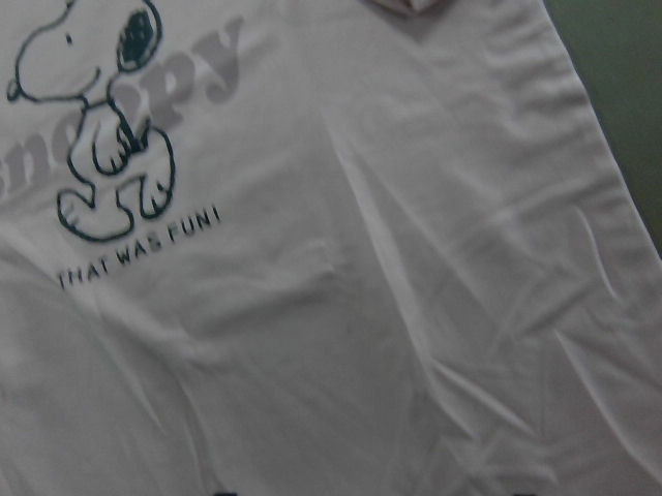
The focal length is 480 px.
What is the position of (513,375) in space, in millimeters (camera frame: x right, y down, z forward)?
(81, 58, 213)

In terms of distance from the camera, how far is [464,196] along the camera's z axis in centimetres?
22.7

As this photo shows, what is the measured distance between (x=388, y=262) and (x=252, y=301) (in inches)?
2.90

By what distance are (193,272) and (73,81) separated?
15.4 cm

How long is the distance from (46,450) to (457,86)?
0.304 m

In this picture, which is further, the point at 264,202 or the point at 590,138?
the point at 264,202

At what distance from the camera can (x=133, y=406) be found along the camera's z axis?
263 millimetres

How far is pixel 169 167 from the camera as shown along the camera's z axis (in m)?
0.274

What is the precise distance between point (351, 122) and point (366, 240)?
2.45 inches

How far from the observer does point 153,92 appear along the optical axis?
0.284m

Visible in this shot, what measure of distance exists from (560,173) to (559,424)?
0.362ft

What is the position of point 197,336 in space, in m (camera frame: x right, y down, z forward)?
(-0.072, 0.048, 0.256)

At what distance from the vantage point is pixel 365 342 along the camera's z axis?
0.760ft

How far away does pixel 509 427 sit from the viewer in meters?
0.211

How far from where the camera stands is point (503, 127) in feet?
0.741

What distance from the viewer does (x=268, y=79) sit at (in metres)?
0.264

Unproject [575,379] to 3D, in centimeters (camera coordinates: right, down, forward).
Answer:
(10.5, 5.7, 20.5)

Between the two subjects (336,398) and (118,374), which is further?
(118,374)

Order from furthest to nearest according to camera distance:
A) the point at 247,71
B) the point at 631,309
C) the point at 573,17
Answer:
1. the point at 247,71
2. the point at 573,17
3. the point at 631,309

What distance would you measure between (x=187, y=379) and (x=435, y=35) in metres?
0.219

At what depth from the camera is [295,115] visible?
256 millimetres

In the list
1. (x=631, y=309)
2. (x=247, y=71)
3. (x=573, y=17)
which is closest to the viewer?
(x=631, y=309)

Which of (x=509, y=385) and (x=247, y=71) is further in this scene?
(x=247, y=71)
